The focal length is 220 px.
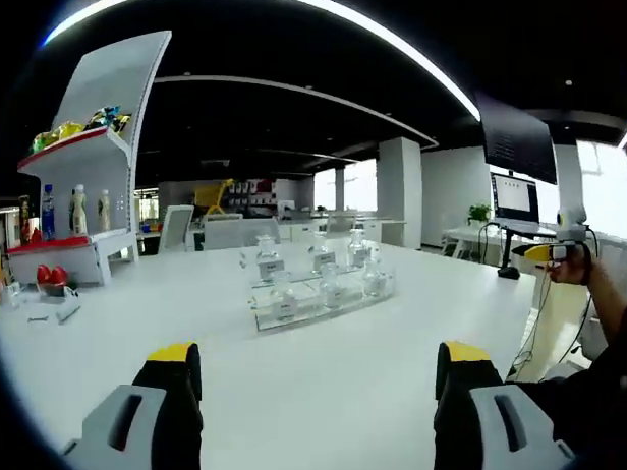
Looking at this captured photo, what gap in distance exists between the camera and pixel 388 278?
1.608 feet

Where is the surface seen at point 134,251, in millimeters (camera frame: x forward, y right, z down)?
(757, -847, 71)

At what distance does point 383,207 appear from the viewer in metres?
4.637

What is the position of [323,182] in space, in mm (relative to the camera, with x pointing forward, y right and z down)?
(6262, 283, -1555)

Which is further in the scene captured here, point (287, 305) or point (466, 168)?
point (466, 168)

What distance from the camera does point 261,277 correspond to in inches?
15.39

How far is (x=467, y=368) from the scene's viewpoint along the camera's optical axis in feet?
0.199

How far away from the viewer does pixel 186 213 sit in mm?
1435

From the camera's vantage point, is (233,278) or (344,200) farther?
(344,200)

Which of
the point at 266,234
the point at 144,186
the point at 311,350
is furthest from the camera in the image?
the point at 144,186

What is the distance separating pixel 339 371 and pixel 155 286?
582mm

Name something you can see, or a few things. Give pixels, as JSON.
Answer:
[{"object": "transparent rack", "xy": [321, 309]}]

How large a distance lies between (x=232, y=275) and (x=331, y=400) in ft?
1.840

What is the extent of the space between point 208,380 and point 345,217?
9.345 feet

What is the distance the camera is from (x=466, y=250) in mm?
2106

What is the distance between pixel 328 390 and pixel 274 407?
6.9 cm

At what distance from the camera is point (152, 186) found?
452.6cm

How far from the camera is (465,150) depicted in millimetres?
3861
